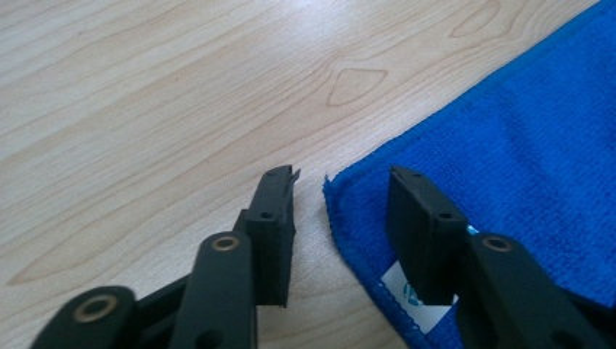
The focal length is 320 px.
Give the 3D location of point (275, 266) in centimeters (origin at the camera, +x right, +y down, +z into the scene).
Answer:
(-0.8, 2.1, 7.2)

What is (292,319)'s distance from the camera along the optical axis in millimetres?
99

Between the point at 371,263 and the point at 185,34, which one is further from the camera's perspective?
the point at 185,34

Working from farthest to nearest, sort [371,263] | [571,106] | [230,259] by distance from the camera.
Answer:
[571,106]
[371,263]
[230,259]

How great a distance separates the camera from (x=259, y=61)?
0.138 m

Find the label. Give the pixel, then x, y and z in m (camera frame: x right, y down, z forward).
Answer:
[403,291], at (0.031, 0.038, 0.102)

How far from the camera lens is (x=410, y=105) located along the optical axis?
0.426 ft

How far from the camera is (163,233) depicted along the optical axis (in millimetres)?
109

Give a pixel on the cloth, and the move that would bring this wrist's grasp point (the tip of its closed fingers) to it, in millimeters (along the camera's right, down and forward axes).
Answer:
[525, 146], offset (75, -18, 8)

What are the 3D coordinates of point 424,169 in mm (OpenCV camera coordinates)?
(44, -2, 118)

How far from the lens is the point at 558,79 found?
0.134 m

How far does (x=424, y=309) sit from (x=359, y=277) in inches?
0.87

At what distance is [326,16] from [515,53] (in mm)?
87

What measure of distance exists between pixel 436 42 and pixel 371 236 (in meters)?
0.095

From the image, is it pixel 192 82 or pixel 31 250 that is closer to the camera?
pixel 31 250

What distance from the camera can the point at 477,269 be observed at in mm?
62

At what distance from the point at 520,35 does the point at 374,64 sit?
0.236ft

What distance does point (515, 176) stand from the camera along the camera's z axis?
11.7 cm

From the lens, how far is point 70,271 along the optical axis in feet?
0.341
